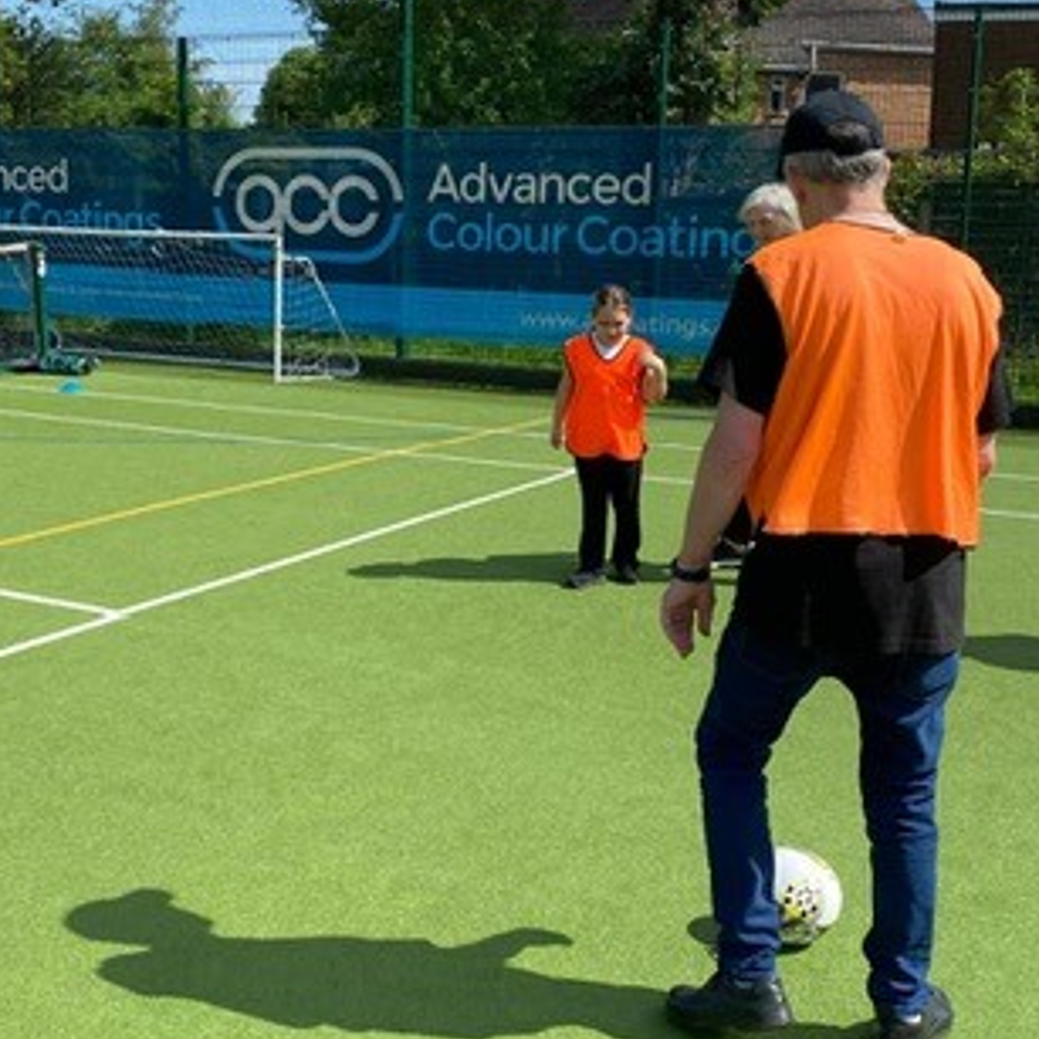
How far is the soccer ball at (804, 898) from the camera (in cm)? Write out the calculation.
Opposite edges: (790, 846), (796, 951)
Physical span ≈ 25.6 cm
Span in the image = √((796 - 790)² + (951 - 846)²) = 105 px
Focal length ≈ 1680 px
Depth = focal length × physical span / span in the image = 1680 × 25.6 / 105 = 409.6 cm
